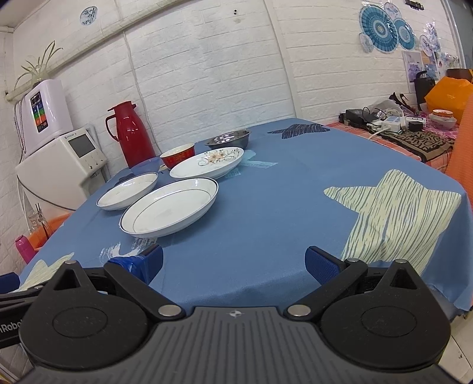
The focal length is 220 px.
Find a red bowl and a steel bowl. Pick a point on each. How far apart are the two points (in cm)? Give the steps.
Red bowl: pixel (171, 157), depth ~ 58.9 cm
Steel bowl: pixel (239, 139), depth ~ 59.2 cm
Gap across the image ~ 19.3 cm
Depth gap = 59.2 - 58.9 = 0.3 cm
Total distance = sqrt(gap across the image**2 + depth gap**2) = sqrt(19.3**2 + 0.3**2) = 19.3 cm
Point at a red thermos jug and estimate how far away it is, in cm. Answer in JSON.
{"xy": [133, 139], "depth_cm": 85.4}
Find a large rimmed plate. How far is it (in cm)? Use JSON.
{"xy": [168, 209], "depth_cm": 37.8}
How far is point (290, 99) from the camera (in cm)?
96.1
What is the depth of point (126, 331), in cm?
4.3
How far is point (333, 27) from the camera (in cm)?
81.2
